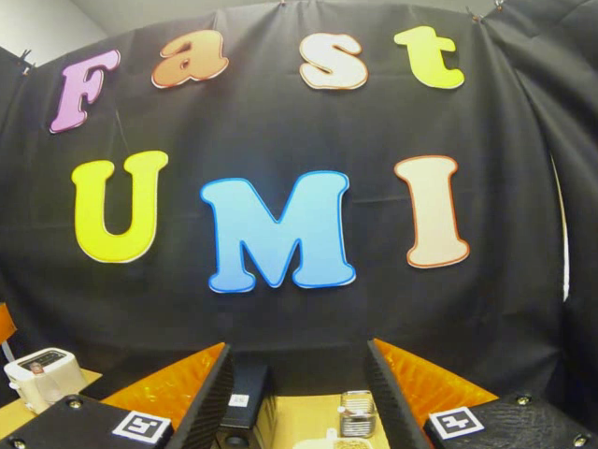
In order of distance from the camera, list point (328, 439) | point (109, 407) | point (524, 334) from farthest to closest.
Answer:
point (524, 334) > point (328, 439) > point (109, 407)

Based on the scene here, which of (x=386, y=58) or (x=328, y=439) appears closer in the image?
(x=328, y=439)

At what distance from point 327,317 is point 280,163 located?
44.3 cm

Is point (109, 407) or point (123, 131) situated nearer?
point (109, 407)

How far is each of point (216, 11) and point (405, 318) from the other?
1.290 meters

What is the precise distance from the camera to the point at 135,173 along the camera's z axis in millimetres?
724

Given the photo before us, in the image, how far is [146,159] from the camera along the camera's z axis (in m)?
0.728

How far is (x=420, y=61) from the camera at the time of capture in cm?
77.8

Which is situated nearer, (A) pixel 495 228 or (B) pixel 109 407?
(B) pixel 109 407

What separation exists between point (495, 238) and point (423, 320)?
1.057 feet

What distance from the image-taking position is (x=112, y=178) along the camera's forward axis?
728mm

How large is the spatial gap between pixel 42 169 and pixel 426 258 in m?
1.198

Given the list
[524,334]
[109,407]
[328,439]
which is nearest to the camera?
[109,407]

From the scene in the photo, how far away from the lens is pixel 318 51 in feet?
2.542

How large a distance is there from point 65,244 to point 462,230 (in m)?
1.127

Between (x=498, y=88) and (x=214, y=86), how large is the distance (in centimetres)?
90.6

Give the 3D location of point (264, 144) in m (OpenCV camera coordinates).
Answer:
(-0.086, -0.229, 0.735)

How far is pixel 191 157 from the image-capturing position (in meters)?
0.733

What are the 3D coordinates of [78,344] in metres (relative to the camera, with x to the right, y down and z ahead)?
(-0.687, 0.428, 0.681)

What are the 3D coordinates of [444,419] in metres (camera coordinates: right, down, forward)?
(0.040, 0.061, 0.059)

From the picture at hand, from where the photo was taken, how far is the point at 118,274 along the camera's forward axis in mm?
707

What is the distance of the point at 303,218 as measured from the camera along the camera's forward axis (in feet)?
2.329

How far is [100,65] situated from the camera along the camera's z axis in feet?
2.466
